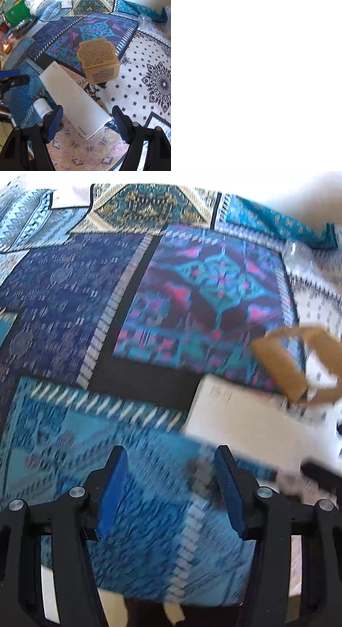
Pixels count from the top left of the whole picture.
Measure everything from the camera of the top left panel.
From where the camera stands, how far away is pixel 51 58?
203 millimetres

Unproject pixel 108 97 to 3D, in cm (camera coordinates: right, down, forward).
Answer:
(3.8, 2.0, 13.6)

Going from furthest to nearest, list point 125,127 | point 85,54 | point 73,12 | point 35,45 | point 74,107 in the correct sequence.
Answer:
point 73,12 > point 35,45 > point 74,107 > point 85,54 > point 125,127

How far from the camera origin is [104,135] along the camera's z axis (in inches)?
4.53

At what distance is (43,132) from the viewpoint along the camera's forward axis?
6.4cm

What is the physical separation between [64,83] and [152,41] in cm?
24.3

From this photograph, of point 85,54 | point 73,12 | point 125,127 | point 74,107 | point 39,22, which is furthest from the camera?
point 39,22

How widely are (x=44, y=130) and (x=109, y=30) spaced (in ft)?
0.843

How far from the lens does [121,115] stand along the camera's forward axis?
86 millimetres

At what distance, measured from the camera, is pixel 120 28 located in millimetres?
194

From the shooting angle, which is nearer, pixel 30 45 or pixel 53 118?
pixel 53 118

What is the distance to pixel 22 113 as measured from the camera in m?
0.167

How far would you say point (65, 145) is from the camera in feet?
0.397

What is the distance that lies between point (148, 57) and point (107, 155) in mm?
206

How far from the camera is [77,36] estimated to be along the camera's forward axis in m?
0.213

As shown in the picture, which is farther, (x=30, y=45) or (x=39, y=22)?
(x=39, y=22)

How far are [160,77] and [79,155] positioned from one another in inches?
8.26

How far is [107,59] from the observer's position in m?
0.087

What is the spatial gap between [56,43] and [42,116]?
0.666 ft

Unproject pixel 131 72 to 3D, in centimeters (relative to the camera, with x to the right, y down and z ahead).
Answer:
(8.3, -2.4, 14.2)

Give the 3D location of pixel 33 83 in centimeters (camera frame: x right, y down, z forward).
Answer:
(-12.9, -0.5, 18.8)
